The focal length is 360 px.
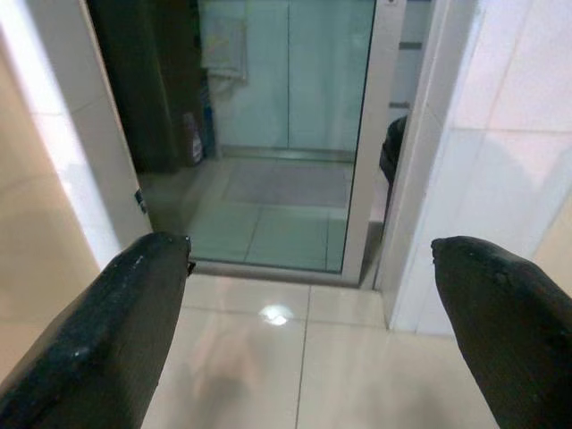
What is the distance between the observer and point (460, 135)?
53.3cm

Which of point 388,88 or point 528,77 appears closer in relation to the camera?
point 528,77

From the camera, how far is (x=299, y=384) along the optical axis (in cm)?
79.5

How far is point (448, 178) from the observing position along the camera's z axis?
57.8 centimetres

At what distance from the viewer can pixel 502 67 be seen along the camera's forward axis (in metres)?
0.47

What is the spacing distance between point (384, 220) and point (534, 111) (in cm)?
41.4

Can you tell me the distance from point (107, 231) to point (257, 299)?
0.41 m

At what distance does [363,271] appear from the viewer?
0.96m

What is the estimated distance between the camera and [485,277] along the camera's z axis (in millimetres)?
76

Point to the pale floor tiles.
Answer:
(295,366)

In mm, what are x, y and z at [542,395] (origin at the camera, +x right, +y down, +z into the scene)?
(44, 32, 63)

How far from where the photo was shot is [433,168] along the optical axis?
575mm

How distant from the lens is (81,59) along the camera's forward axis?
27.95 inches

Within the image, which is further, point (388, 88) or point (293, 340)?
point (293, 340)

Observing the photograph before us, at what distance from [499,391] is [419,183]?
596 mm

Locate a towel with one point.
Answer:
(224, 40)

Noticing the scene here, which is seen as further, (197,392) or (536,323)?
(197,392)

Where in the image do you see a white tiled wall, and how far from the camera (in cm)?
[523, 107], 49.2 cm

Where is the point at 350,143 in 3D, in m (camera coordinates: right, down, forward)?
(0.139, -0.145, 0.792)

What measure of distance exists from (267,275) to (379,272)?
0.30m
